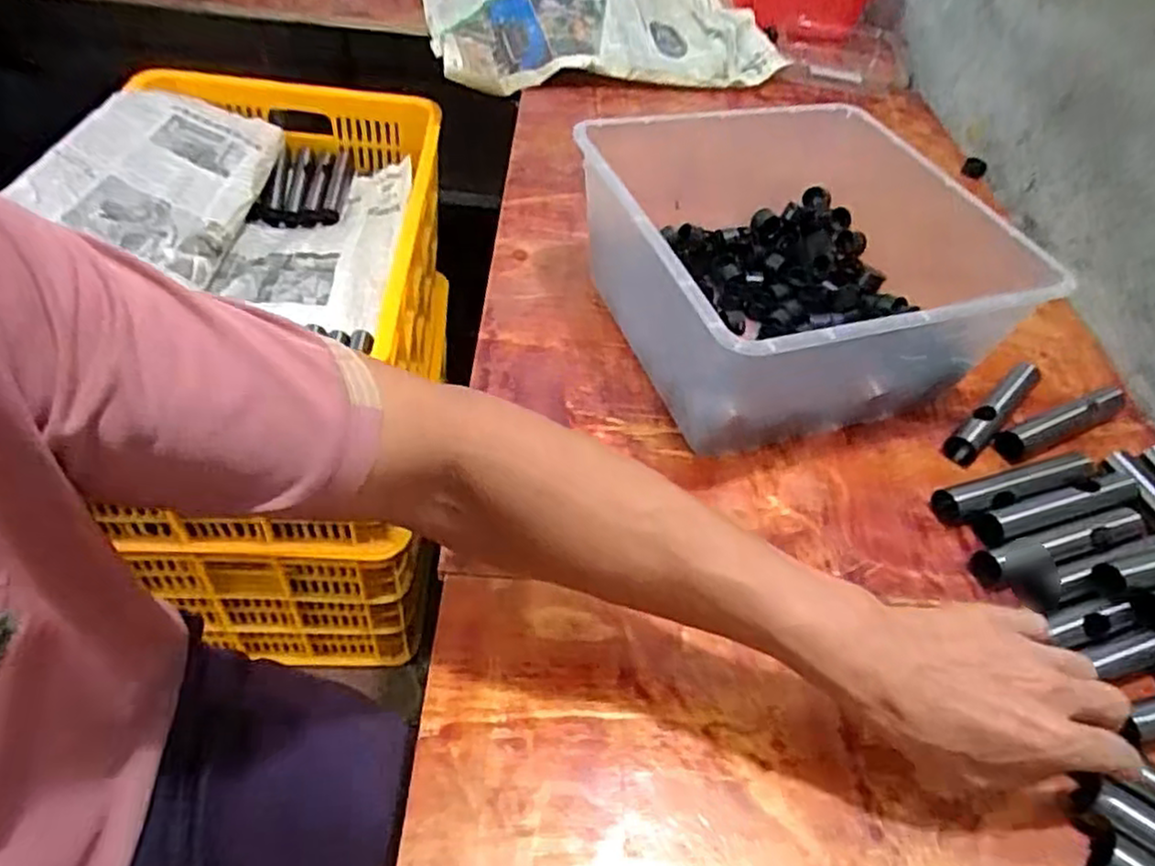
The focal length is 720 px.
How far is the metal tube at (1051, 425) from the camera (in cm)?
61.8
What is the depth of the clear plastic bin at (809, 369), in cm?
61.1
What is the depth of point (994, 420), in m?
0.608
